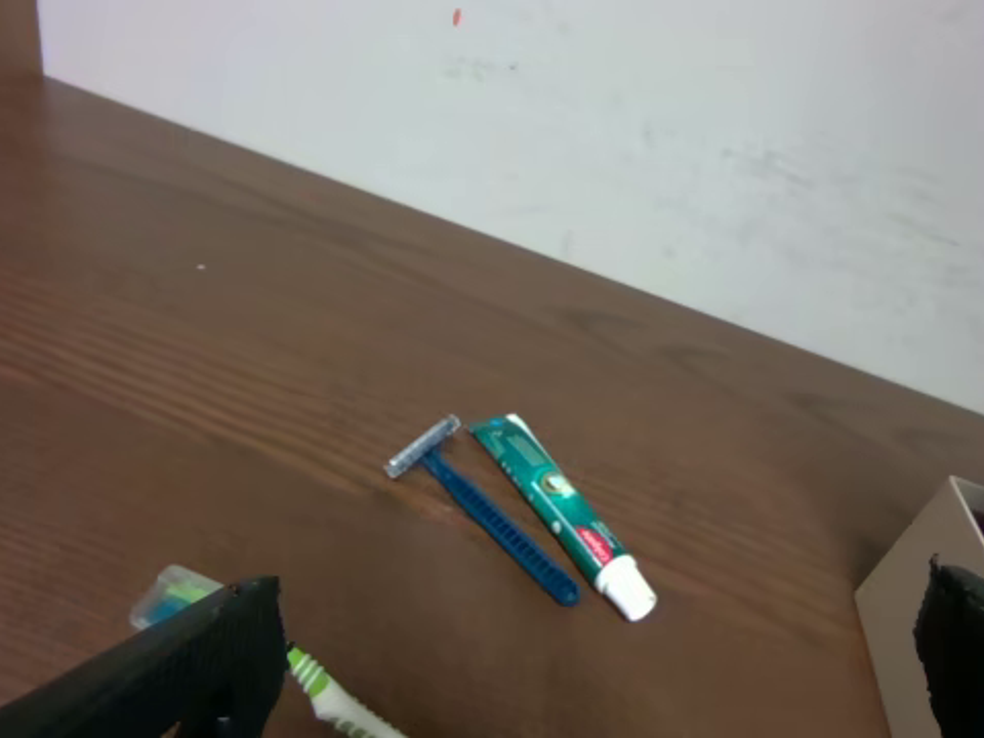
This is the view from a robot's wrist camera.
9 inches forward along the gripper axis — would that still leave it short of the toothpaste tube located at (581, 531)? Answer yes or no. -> no
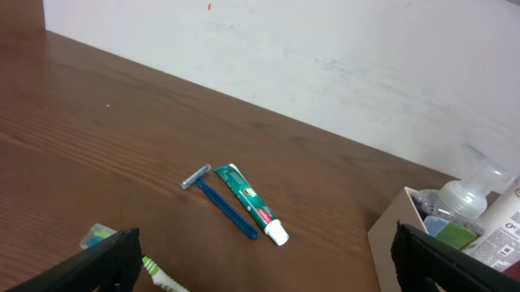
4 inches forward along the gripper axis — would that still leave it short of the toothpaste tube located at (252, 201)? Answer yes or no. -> yes
